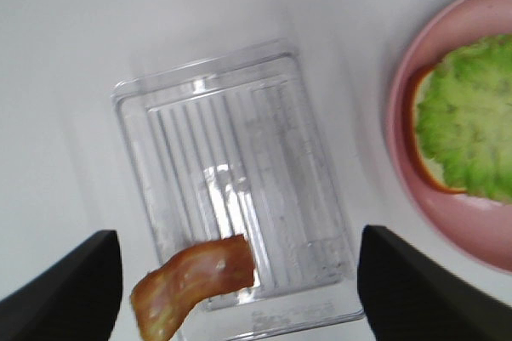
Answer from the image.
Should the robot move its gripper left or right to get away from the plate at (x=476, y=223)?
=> left
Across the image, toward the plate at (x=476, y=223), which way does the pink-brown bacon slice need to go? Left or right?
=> right
